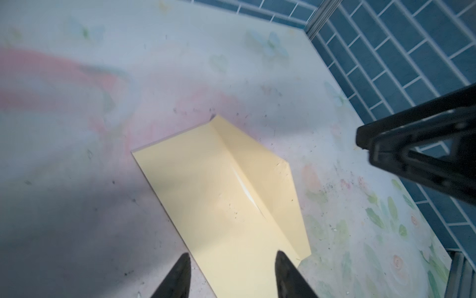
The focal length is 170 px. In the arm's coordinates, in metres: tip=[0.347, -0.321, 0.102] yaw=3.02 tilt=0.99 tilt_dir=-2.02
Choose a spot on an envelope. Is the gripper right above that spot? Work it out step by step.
Envelope: at (218, 193)
Going straight down, the gripper lands at: (188, 255)
Offset right in the image: about 0.031 m
Offset up in the image: about 0.065 m
Image right, in the arm's axes = (cos(yaw), sin(yaw)) = (cos(3.02), sin(3.02)) = (-0.993, 0.121)
Image up, in the arm's axes = (-sin(yaw), cos(yaw)) = (-0.121, -0.993)
Move = offset right * image right + offset up * image up = 0.031 * (-0.993, 0.121) + 0.065 * (-0.121, -0.993) = (-0.039, -0.061) m
Goal = tip + move = (0.347, -0.321) + (-0.039, -0.061) = (0.308, -0.382) m
Distance to move = sqrt((-0.039)^2 + (-0.061)^2) = 0.072 m
Lined up (within 0.02 m)? 0.072 >= 0.02, so no
